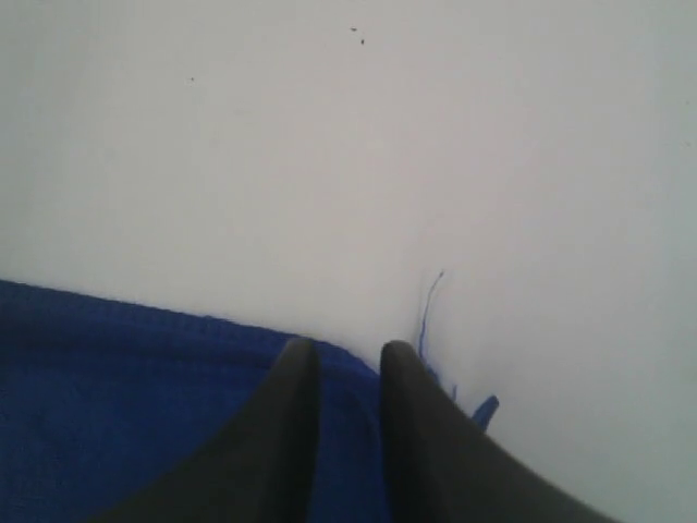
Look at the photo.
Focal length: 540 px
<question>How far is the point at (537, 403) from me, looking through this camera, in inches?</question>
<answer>5.8</answer>
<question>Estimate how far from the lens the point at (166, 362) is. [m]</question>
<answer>0.162</answer>
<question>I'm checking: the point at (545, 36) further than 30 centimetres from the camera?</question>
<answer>no</answer>
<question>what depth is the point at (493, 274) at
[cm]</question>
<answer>16.1</answer>
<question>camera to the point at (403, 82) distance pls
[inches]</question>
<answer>7.4</answer>
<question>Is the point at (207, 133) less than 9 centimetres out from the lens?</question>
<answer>no</answer>
